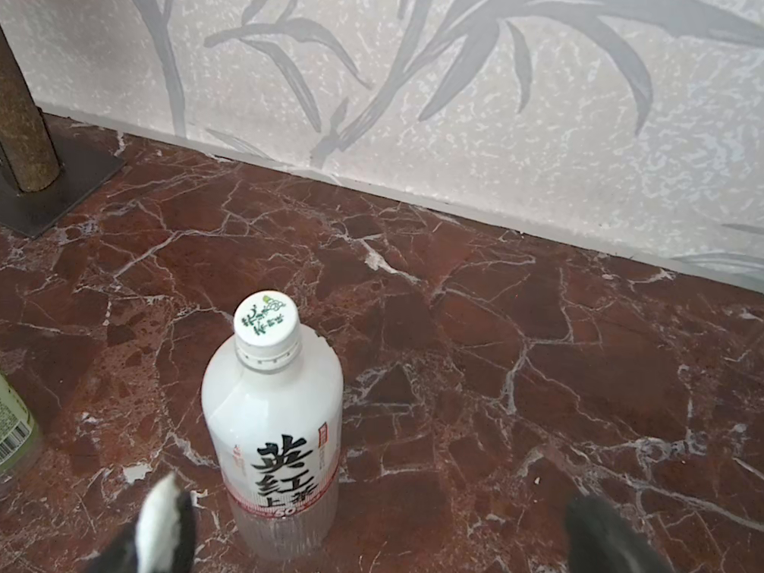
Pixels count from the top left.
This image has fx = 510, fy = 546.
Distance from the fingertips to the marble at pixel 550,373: 444 mm.
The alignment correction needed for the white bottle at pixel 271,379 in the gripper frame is 51 mm left and 85 mm down.
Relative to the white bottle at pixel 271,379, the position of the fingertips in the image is lower.
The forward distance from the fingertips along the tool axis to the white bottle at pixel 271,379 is 127 mm.
